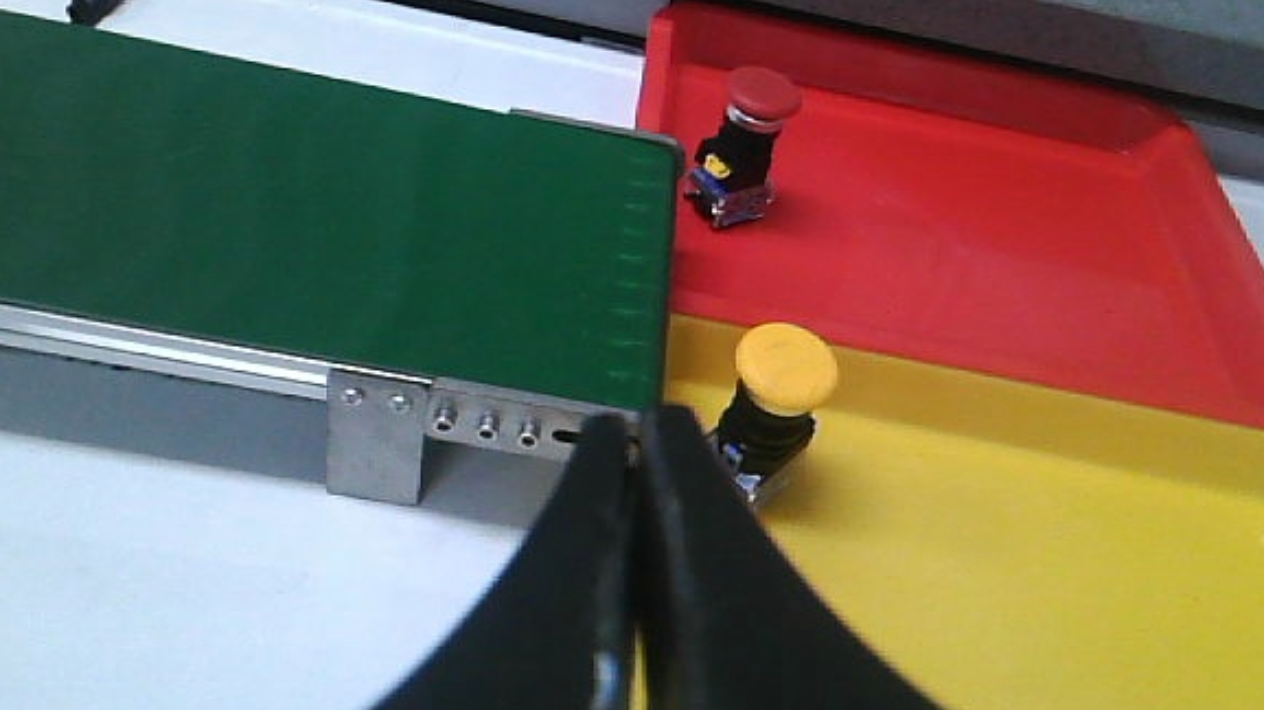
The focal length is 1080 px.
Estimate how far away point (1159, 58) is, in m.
0.608
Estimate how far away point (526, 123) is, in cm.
46.3
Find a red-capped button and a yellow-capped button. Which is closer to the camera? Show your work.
Red-capped button: pixel (765, 95), depth ≈ 50.3 cm
Yellow-capped button: pixel (785, 367), depth ≈ 38.2 cm
Comparison: 38.2 < 50.3
Closer to the camera: yellow-capped button
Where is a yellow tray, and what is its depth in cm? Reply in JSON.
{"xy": [1096, 575], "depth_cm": 42.7}
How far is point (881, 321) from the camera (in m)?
0.511
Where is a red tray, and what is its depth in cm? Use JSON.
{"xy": [980, 215], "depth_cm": 58.7}
